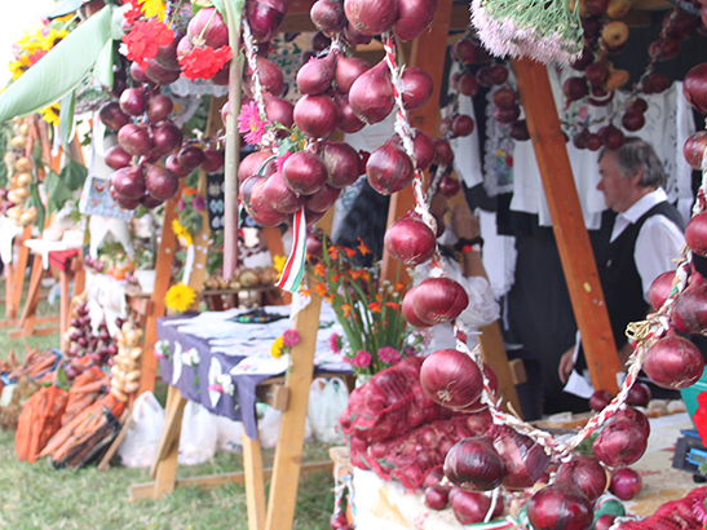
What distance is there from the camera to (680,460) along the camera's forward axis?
6.67ft

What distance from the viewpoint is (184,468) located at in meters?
4.86

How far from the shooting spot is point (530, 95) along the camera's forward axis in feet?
7.02

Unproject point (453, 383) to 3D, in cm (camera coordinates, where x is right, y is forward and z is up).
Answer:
(15, 124, -17)

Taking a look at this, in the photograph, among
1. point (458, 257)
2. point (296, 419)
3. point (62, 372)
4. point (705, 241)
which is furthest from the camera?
point (62, 372)

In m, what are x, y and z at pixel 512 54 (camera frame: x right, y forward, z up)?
(0.24, 1.24, 0.32)

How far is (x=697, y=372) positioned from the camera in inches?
44.8

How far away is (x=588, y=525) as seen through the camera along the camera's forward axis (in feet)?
4.24

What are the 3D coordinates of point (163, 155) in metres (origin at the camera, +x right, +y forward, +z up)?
(-0.47, 2.08, 0.27)

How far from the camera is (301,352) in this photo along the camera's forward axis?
286 cm

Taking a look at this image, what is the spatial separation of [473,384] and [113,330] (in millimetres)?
4576

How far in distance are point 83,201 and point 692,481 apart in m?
3.72

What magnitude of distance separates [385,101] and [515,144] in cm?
328

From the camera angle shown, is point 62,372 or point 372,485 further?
point 62,372

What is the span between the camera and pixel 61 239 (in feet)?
23.6

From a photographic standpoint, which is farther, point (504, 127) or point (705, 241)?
point (504, 127)

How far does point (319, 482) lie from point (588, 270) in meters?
2.64

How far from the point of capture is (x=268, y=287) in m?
4.84

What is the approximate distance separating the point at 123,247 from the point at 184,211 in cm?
86

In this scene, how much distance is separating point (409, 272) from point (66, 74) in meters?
1.15

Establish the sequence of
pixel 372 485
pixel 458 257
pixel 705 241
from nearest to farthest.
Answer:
pixel 705 241
pixel 372 485
pixel 458 257

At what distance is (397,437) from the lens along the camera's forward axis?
221 cm

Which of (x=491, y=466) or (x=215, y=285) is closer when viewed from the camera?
(x=491, y=466)
